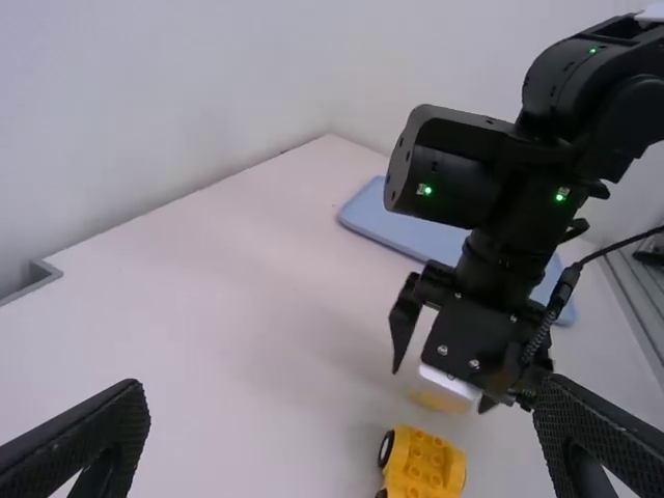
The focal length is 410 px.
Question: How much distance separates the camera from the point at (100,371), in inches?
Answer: 12.0 inches

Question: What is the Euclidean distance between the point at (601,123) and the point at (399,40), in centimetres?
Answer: 73.9 centimetres

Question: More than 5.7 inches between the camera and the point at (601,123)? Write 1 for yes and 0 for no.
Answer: 1

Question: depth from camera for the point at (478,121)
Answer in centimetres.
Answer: 24.0 centimetres

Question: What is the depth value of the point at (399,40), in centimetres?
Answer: 84.5 centimetres

